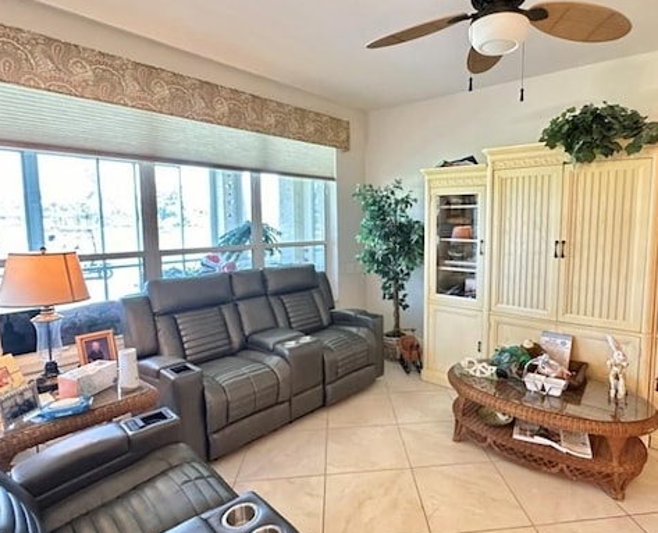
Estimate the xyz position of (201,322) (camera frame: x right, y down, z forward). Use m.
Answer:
(-0.94, 0.41, 3.02)

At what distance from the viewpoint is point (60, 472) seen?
160 centimetres

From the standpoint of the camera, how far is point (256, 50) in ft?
9.42

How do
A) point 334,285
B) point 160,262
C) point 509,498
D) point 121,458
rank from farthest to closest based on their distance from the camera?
point 334,285 → point 160,262 → point 509,498 → point 121,458

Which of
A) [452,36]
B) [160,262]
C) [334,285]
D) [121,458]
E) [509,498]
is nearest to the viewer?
[121,458]

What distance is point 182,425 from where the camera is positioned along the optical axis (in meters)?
2.39

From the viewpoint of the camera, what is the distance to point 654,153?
2352 millimetres

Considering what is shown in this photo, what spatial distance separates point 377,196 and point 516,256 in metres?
1.47

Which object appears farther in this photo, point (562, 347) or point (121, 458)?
point (562, 347)

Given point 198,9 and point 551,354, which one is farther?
point 551,354

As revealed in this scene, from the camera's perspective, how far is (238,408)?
257 cm

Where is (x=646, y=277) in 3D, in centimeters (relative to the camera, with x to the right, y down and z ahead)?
(204, 7, 245)

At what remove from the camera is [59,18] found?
238 cm

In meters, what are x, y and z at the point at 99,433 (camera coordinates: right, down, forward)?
(-0.97, 0.71, 1.77)

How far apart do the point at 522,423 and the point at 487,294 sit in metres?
1.04

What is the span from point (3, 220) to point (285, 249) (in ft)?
7.51

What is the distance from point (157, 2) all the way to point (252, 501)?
8.26 ft

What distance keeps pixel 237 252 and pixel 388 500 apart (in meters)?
2.41

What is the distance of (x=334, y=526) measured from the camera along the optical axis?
2022 mm

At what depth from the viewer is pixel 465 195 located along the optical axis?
340cm

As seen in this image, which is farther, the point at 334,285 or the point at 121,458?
the point at 334,285

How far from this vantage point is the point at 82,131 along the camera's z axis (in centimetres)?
262

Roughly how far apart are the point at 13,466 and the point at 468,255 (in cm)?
324
